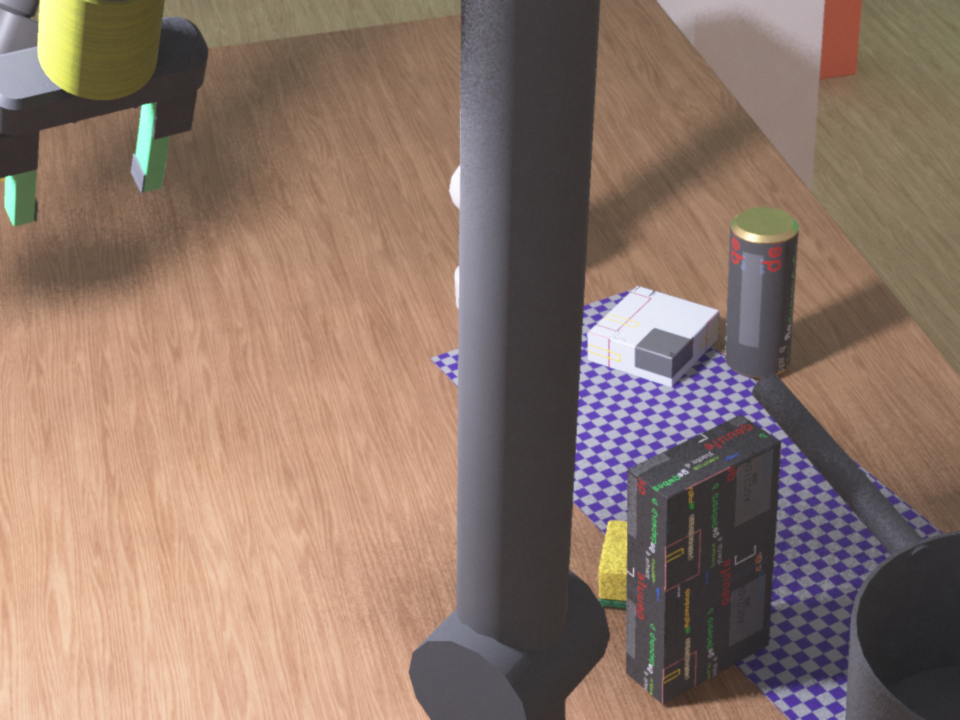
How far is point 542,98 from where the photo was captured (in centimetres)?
83.8

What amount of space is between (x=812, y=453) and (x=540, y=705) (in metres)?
0.318

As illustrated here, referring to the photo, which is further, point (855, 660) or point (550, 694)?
point (855, 660)

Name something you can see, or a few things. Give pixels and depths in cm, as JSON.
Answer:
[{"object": "box", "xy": [700, 556], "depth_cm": 120.2}]

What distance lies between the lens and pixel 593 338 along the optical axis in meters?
1.570

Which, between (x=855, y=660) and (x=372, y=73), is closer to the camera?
(x=855, y=660)

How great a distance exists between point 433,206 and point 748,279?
1.352 feet

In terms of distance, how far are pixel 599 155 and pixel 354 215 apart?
0.258 meters

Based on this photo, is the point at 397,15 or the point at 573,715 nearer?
the point at 573,715

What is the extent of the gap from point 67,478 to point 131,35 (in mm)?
619

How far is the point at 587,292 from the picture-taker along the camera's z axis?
167.9 centimetres

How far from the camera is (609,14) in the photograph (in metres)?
2.166

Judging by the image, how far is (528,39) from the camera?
0.821m

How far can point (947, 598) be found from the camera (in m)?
1.233

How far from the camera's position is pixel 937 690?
1248 millimetres

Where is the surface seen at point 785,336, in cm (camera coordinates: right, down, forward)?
(24.5, -1.9, 153.7)

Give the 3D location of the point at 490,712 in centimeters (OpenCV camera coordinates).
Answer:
(0.6, 19.1, 104.2)

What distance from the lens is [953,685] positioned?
1251mm
